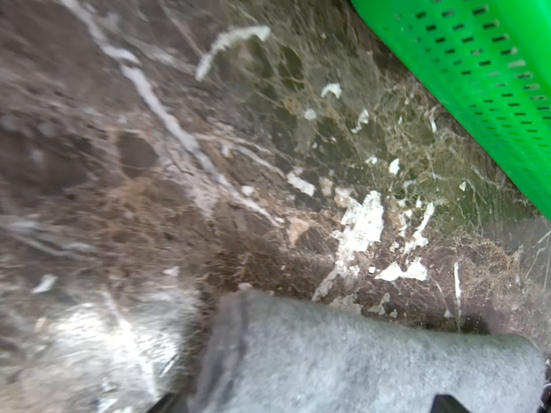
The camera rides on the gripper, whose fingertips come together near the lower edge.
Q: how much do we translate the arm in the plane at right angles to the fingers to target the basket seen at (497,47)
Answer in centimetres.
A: right 7.3 centimeters and up 10.1 centimeters
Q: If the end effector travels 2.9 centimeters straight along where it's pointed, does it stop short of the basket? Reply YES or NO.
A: YES
